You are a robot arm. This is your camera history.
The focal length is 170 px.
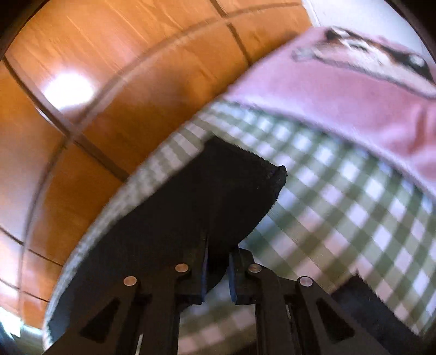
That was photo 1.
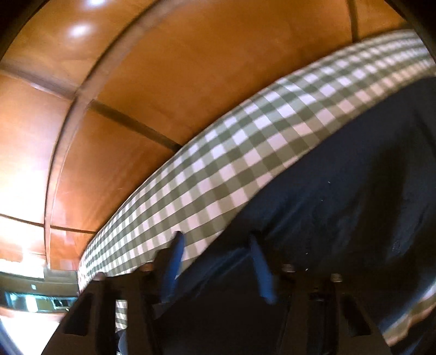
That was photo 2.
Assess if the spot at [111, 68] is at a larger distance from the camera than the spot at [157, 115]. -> no
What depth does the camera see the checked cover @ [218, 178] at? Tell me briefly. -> Looks like 18.2 cm.
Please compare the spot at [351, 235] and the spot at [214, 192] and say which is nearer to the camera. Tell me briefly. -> It's the spot at [351, 235].
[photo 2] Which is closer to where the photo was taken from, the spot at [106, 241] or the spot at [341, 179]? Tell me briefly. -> The spot at [341, 179] is closer.
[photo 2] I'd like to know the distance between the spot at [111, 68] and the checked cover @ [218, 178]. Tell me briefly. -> It's about 16.6 cm.
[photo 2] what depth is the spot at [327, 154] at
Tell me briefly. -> Around 11.6 cm.
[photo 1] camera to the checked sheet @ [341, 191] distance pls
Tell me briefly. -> It's 11.1 cm away.
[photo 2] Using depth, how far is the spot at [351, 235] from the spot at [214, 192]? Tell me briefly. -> Estimated: 14.1 cm.
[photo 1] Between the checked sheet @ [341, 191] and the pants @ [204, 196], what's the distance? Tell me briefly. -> It's about 12.6 cm.
